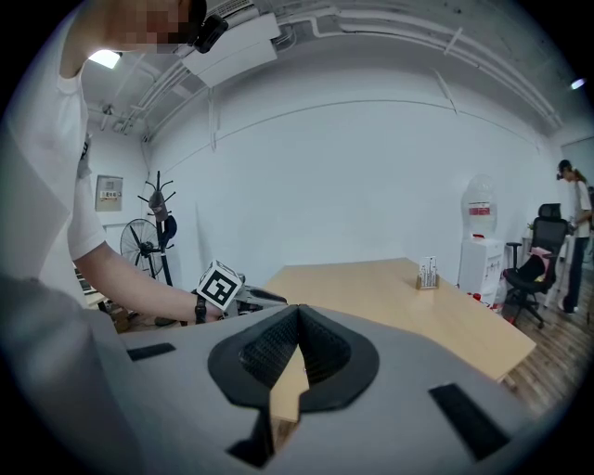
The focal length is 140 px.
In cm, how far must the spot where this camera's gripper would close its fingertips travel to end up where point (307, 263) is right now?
108.2

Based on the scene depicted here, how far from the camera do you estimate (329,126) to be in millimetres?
1016

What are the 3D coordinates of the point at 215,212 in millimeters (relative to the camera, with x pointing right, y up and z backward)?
(-887, 244, -1362)

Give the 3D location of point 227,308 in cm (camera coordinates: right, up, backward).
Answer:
(-13.6, -14.0, -23.5)

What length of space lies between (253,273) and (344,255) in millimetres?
861

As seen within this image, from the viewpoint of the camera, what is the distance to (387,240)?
1.005m

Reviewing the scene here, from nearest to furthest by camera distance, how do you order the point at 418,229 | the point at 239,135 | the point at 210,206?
1. the point at 418,229
2. the point at 239,135
3. the point at 210,206

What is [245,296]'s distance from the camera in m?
0.274

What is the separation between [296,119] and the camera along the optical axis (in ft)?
3.508

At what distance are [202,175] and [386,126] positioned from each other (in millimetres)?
1944

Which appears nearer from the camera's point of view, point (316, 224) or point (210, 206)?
point (316, 224)

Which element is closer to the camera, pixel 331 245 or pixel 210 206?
pixel 331 245

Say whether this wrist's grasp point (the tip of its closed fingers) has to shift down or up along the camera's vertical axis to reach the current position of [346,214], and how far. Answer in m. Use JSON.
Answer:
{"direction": "up", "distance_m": 0.217}

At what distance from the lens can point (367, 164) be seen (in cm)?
98.4

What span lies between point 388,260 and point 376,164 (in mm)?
767

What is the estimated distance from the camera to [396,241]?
3.242ft

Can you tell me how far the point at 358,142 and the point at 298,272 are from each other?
1149mm

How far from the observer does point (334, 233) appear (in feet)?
3.591

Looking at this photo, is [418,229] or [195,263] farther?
[195,263]

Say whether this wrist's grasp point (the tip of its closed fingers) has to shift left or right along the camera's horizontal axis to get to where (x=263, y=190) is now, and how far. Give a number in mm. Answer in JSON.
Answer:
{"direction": "left", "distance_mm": 313}

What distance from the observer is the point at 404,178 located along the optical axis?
92.6cm

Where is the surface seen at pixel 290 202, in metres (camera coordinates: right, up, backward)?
(-0.074, 0.277, -1.155)

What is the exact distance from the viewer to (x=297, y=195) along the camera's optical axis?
44.64 inches

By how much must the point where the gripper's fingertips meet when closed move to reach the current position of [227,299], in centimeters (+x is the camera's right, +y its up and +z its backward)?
(-12.7, -6.7, -12.9)

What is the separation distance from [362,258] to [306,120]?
129.8 centimetres

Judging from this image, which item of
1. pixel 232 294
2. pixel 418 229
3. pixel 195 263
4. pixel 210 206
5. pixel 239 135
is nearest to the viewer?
pixel 232 294

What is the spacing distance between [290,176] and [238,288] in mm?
1071
